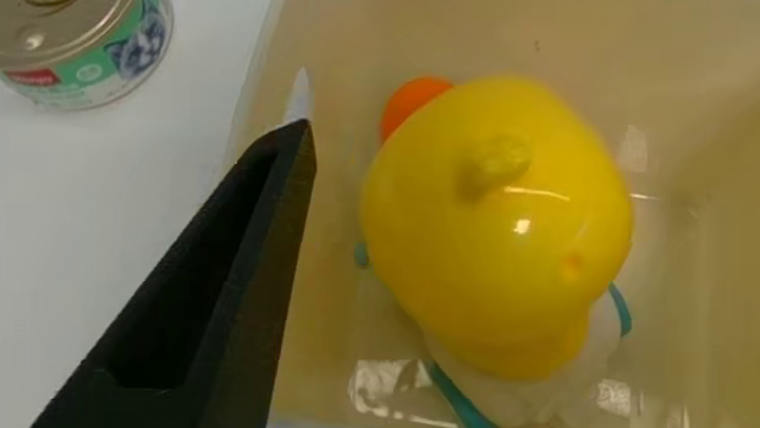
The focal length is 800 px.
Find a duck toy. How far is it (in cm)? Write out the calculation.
Pixel: (496, 196)
Edges: (398, 302), (615, 167)
Size in the image = √((615 − 398)² + (302 − 167)²) = 256 px
Real size ≈ 4.8 cm
Distance from the camera = focal length × real size ÷ size in the image = 800 × 4.8 ÷ 256 = 15.0 cm
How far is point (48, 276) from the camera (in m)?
0.26
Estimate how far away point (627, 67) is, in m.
0.20
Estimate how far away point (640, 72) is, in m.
0.20
